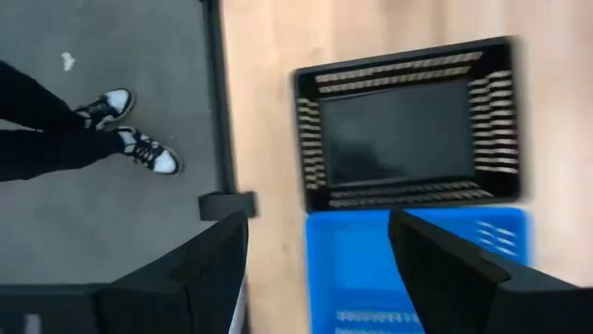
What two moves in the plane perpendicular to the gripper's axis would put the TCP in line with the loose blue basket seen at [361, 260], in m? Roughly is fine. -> Right: 0.05 metres, then down: 0.12 metres.
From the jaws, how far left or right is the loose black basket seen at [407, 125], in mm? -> Right: 88 millimetres.
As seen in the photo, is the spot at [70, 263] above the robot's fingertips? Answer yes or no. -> No.
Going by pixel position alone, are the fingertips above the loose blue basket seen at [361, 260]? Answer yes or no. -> Yes.
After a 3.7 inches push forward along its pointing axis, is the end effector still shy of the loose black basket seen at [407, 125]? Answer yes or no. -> Yes.
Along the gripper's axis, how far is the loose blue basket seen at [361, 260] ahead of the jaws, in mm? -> 138 millimetres.
